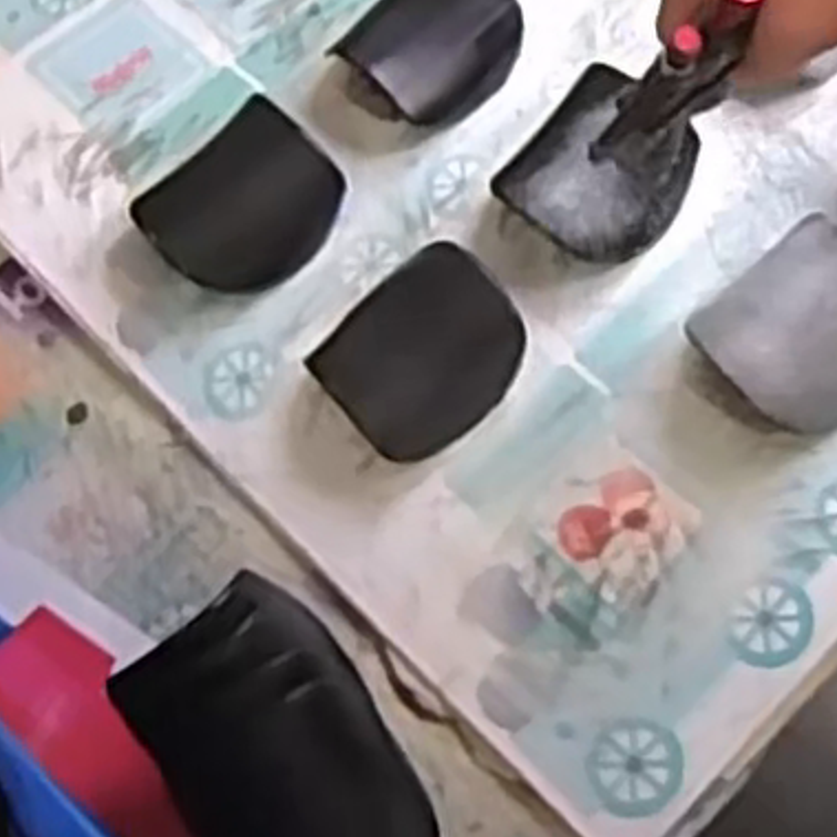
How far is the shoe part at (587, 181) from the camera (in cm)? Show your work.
Endpoints: (688, 118), (575, 260)
Physical span ≈ 9.1 cm
Apparent span = √((688 - 575)² + (260 - 118)²) = 181 px
Focal length ≈ 1440 px
Depth = focal length × physical span / apparent span = 1440 × 9.1 / 181 = 72.4 cm
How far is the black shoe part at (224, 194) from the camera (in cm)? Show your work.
Endpoints: (177, 272), (320, 146)
Physical span ≈ 9.5 cm
Apparent span = √((320 - 177)² + (272 - 146)²) = 191 px
Depth = focal length × physical span / apparent span = 1440 × 9.5 / 191 = 71.6 cm
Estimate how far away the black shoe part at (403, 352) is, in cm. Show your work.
Endpoints: (349, 422), (503, 290)
Physical span ≈ 9.6 cm
Apparent span = √((503 - 349)² + (422 - 290)²) = 203 px
Depth = focal length × physical span / apparent span = 1440 × 9.6 / 203 = 68.1 cm
